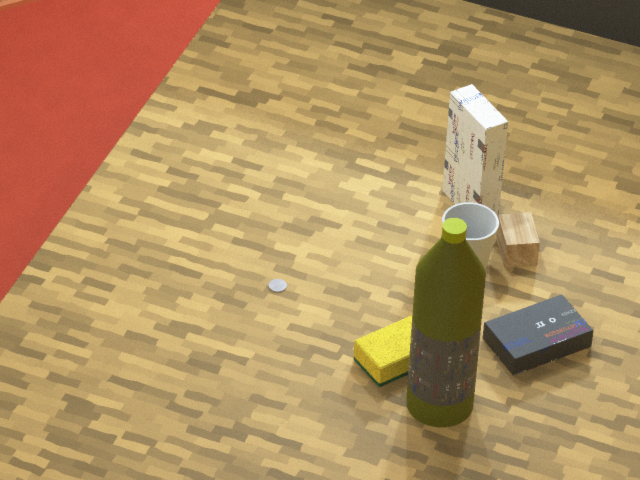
Please report the distance between the lens and the bottle located at column 445, row 330. approx. 3.35 m
I'm trying to figure out if pixel column 53, row 99 or the sponge located at column 385, row 352 is closer to the camera. Which? the sponge located at column 385, row 352
Tell me the distance from the camera to pixel column 447, row 177. approx. 3.78 m
Depth estimate for pixel column 541, row 344, please. approx. 3.54 m
Find the depth of the box located at column 474, row 150. approx. 3.68 m
In this photo, does pixel column 232, row 41 lie less than 10 m from the point the shot was taken from? Yes or no? yes
